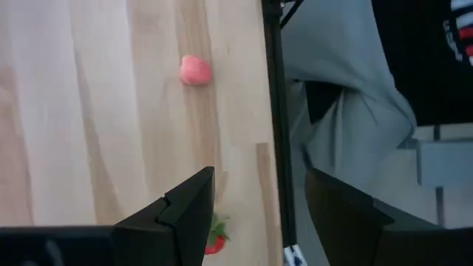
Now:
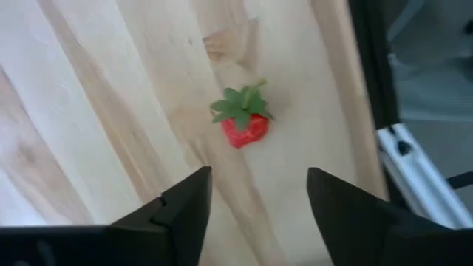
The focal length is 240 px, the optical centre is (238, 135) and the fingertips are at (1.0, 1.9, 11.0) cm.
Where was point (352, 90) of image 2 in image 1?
[272, 220]
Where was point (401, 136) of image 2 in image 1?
[296, 253]
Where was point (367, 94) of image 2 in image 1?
[281, 227]
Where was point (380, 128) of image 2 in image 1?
[285, 246]
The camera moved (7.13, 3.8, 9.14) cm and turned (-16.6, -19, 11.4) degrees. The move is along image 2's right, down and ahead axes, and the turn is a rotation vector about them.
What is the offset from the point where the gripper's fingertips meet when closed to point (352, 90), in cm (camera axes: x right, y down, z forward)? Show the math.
Same point in image 1: (272, 220)
Lens distortion: small
With the camera's turn undone = (272, 220) rotated by (16.6, 19, -11.4) degrees = (367, 135)
Disparity in y = 135 - 90 = 45 px
Pixels from centre = 135 - 135 = 0 px
Depth = (focal length * move down - pixels from centre * move ahead) / disparity = (240 * 3.8 - 0 * 9.14) / 45 = (912 - 0) / 45 = 912 / 45 = 20.3 cm
Right of the camera = (x - centre x) * depth / focal length = (352 - 238) * 20.3 / 240 = 9.6 cm
Down from the camera = (y - centre y) * depth / focal length = (90 - 135) * 20.3 / 240 = -3.8 cm
Offset = (right, down, depth) - fingertips = (9.6, -3.8, 20.3) - (1.0, 1.9, 11.0) = (8.6, -5.7, 9.3) cm
If I closed now, would that point be between the fingertips? no
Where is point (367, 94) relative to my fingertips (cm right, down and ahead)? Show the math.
Same point in image 1: (281, 227)
Lens distortion: small
With the camera's turn undone = (281, 227) rotated by (16.6, 19, -11.4) degrees = (378, 141)
Disparity in y = 141 - 94 = 47 px
Pixels from centre = 141 - 135 = 6 px
Depth = (focal length * move down - pixels from centre * move ahead) / disparity = (240 * 3.8 - 6 * 9.14) / 47 = (912 - 54.84) / 47 = 857.16 / 47 = 18.2 cm
Right of the camera = (x - centre x) * depth / focal length = (367 - 238) * 18.2 / 240 = 9.8 cm
Down from the camera = (y - centre y) * depth / focal length = (94 - 135) * 18.2 / 240 = -3.1 cm
Offset = (right, down, depth) - fingertips = (9.8, -3.1, 18.2) - (1.0, 1.9, 11.0) = (8.8, -5.0, 7.2) cm
If I closed now, would that point be between the fingertips? no
